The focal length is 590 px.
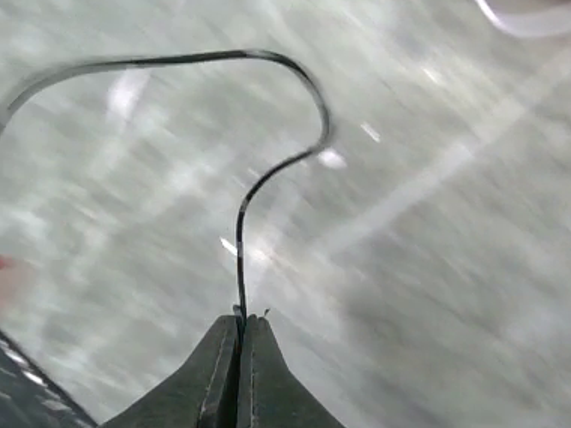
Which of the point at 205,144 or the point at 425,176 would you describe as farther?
the point at 205,144

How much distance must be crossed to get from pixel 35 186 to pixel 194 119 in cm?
8.2

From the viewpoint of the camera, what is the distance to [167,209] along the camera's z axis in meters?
0.22

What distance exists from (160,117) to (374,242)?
0.309ft

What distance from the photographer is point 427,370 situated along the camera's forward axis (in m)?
0.17

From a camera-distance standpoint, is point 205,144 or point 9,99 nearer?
point 205,144

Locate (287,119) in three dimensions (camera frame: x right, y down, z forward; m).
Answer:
(0.001, -0.031, 0.199)

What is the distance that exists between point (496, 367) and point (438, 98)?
8.0cm

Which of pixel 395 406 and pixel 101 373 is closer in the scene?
pixel 395 406

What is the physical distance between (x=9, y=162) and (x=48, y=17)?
0.06 metres

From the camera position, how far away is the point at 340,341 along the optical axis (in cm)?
18.6

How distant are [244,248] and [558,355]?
4.00 inches

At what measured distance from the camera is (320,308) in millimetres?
190

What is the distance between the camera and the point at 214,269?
0.21 metres

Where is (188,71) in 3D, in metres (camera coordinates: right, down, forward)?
(-0.035, -0.051, 0.217)

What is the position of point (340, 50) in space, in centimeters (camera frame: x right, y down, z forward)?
(1.7, -5.2, 19.3)

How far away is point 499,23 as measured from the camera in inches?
6.86

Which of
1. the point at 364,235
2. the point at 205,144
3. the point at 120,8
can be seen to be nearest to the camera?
the point at 364,235

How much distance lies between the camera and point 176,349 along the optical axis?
0.691ft

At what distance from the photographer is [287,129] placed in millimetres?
199

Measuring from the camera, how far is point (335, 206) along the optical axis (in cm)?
19.0

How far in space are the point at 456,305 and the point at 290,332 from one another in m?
0.05

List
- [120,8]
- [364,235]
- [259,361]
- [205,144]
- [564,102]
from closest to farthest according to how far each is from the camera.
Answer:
[259,361], [564,102], [364,235], [205,144], [120,8]
